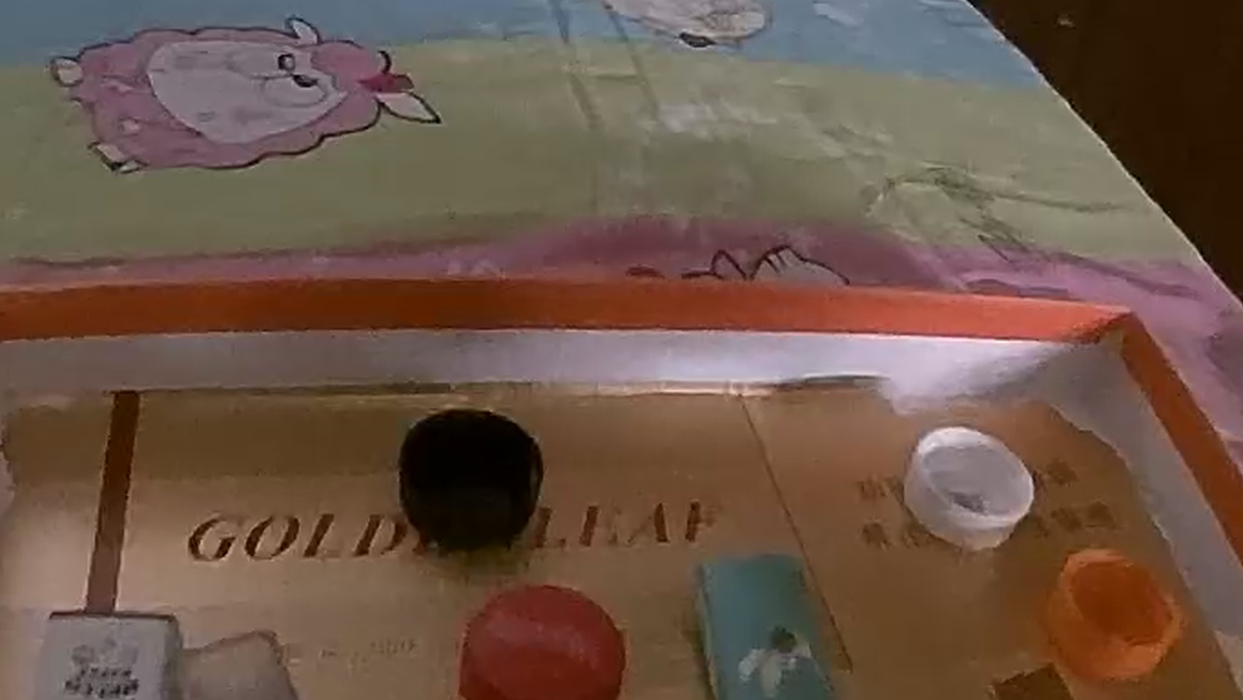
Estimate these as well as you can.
Would shifting the black cap at (x=467, y=460) a little to the right in the picture bring it closer to the white cap at (x=963, y=485) there? Answer: yes
Reading the picture as a north-up map, is the black cap at (x=467, y=460) further north than the red Coca-Cola cap at (x=538, y=649)? Answer: yes
Were the photo reflected across its vertical midline, where would the white cap at (x=963, y=485) end up, left or right? Answer: left
Cropping slivers off the image's lower edge, which object is lost sooner, the red Coca-Cola cap at (x=538, y=649) or the white cap at (x=963, y=485)? Answer: the red Coca-Cola cap
